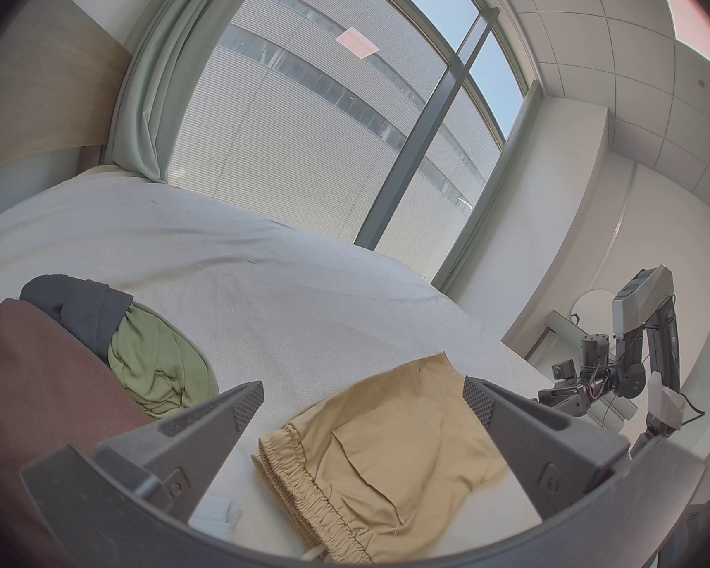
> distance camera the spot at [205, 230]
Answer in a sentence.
The distance from the camera to the spot at [205, 230] comes out to 52.0 centimetres.
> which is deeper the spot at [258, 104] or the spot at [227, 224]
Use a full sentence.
Out of the spot at [258, 104] and the spot at [227, 224], the one further from the camera is the spot at [258, 104].
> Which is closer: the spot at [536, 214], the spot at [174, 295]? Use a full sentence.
Checking the spot at [536, 214] against the spot at [174, 295], the one with less depth is the spot at [174, 295].
